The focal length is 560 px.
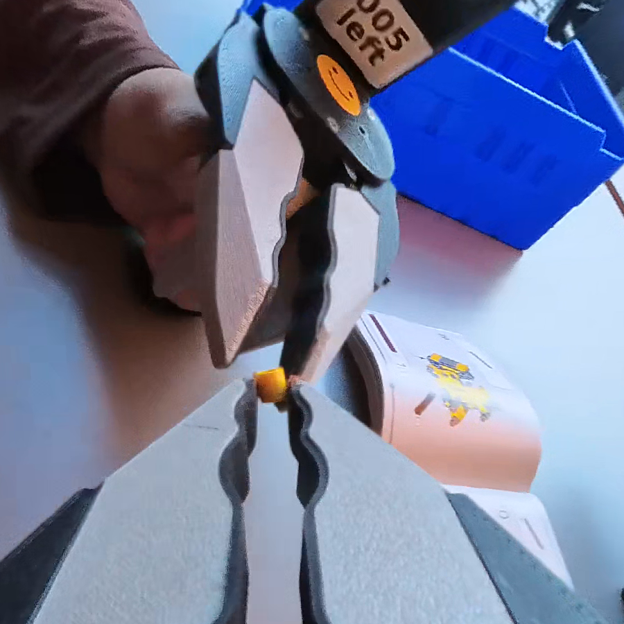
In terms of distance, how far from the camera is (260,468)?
9.48 inches

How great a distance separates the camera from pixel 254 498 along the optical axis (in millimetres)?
228

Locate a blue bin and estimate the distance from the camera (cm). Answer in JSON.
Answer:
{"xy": [510, 133], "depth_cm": 43.9}

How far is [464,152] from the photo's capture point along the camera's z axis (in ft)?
1.485

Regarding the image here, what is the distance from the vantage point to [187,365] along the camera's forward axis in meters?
0.266

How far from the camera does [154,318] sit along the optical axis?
0.279 meters

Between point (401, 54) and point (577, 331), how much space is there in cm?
29.7

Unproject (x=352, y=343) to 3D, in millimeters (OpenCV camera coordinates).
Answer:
(20, 21, 312)

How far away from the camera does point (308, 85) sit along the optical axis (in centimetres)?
22.2

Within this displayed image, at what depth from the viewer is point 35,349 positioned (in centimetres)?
23.6

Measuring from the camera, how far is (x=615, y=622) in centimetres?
26.4

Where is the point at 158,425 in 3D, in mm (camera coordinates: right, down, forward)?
(-68, 51, 234)
